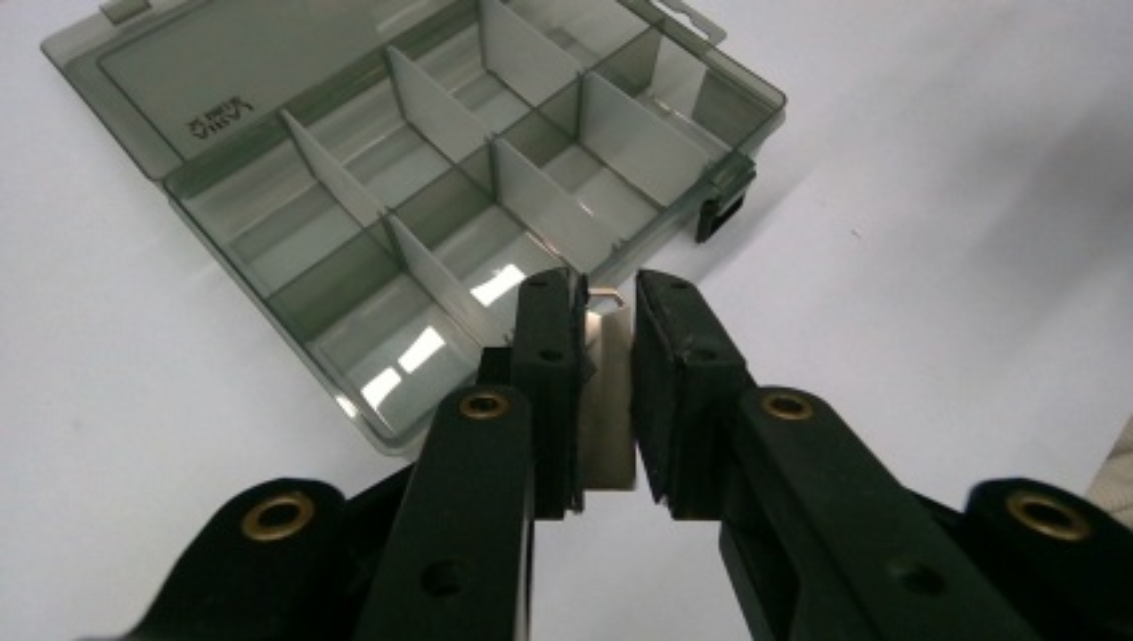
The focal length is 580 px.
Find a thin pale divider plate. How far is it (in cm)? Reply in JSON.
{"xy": [613, 412], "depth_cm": 9.4}
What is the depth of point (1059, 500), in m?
0.06
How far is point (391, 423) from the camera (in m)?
0.21
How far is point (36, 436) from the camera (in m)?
0.20
